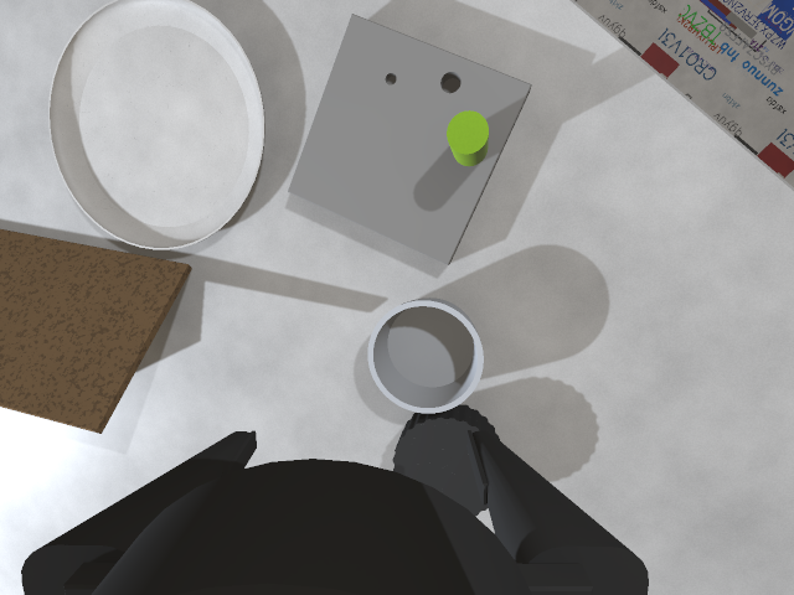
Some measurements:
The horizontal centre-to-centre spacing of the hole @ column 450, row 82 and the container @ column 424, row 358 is 132 mm.
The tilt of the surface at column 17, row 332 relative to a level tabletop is 38 degrees.
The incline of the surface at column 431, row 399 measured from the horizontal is 85 degrees.
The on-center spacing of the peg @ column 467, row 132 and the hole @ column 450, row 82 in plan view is 32 mm.
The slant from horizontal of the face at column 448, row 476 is 0 degrees.
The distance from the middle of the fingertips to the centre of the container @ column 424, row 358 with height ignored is 12 mm.
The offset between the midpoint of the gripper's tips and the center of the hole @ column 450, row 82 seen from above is 138 mm.
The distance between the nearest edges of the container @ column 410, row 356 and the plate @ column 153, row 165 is 101 mm.
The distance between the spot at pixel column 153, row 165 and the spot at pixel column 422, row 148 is 160 mm.
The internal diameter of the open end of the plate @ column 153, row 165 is 134 mm.
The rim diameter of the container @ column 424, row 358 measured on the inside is 52 mm.
